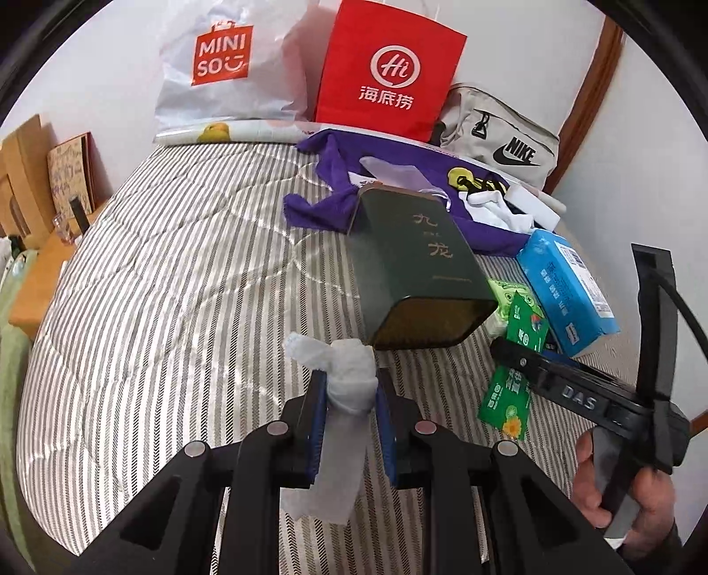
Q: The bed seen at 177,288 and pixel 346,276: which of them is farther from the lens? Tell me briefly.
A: That would be pixel 346,276.
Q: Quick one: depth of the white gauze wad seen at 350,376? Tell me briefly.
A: I'd say 107mm.
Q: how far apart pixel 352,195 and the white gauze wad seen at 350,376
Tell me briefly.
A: Close to 172mm.
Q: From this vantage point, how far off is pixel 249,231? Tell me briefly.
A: Roughly 234mm from the viewpoint.
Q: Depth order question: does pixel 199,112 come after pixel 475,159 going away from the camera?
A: nope
